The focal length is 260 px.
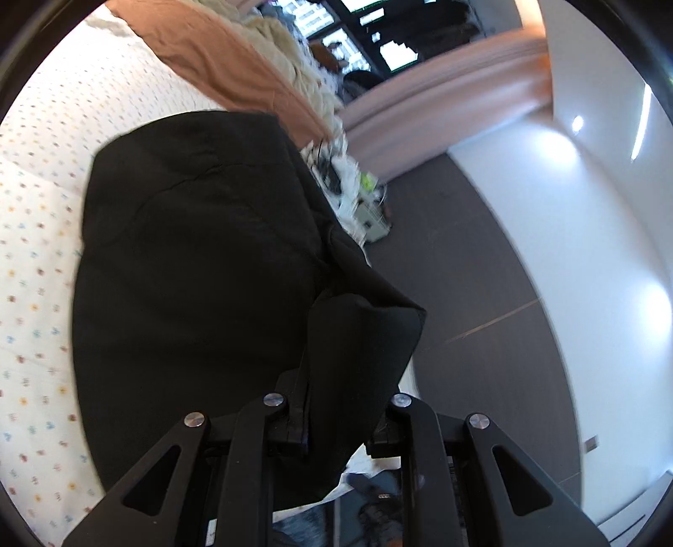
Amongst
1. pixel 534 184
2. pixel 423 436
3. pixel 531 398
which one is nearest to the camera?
pixel 423 436

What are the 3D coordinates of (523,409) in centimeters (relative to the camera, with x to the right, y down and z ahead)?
(105.5, 69.0, 102.9)

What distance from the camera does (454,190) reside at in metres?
1.618

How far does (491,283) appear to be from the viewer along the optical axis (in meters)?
1.339

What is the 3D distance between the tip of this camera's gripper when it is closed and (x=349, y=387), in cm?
5.9

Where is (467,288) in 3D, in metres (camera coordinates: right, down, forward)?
(0.814, 0.022, 1.417)

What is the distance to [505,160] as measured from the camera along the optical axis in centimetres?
144.0

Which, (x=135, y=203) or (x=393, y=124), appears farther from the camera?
(x=393, y=124)

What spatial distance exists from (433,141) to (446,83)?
500 millimetres

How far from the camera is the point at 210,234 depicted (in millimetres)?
161

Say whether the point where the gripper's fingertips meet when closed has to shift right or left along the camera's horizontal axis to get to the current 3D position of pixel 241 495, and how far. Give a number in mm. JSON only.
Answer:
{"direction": "left", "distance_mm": 20}

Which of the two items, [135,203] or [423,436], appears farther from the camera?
[135,203]

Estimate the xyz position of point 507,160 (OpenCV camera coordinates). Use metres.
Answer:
(1.287, -0.928, 1.434)

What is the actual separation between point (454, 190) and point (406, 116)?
623 mm

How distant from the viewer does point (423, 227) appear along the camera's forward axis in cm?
168.3

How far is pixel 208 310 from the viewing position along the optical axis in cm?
15.6

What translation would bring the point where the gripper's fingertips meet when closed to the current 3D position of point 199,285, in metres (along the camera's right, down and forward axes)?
(-0.089, -0.035, 0.025)

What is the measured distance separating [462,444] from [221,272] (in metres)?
0.162

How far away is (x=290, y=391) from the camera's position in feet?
0.294

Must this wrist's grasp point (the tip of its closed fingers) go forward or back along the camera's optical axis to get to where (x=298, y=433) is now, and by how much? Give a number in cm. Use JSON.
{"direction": "back", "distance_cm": 6.2}

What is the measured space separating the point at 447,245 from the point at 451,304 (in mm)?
394

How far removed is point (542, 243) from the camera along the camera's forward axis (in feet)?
3.938

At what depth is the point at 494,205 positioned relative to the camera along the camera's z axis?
143.2 cm

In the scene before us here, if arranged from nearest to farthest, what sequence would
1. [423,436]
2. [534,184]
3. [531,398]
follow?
[423,436]
[531,398]
[534,184]

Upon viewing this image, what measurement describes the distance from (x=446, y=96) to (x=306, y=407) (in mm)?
1870

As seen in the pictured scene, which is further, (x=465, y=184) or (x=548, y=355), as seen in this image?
(x=465, y=184)

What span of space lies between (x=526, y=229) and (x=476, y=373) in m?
0.951
